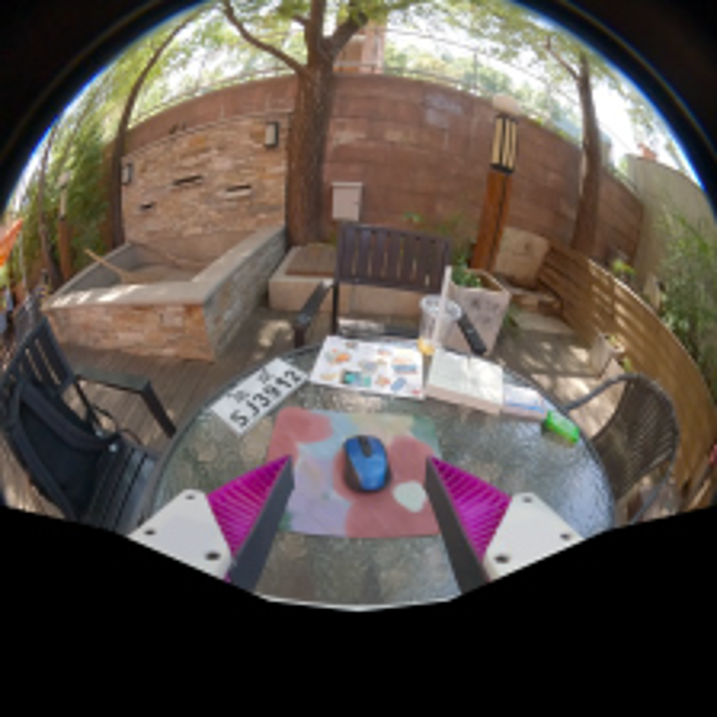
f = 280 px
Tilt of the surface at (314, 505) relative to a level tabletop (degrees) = 1
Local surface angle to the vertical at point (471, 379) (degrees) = 88
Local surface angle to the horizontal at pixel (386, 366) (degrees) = 1
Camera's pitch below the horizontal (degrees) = 38
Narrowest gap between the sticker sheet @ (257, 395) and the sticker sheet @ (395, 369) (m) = 0.015
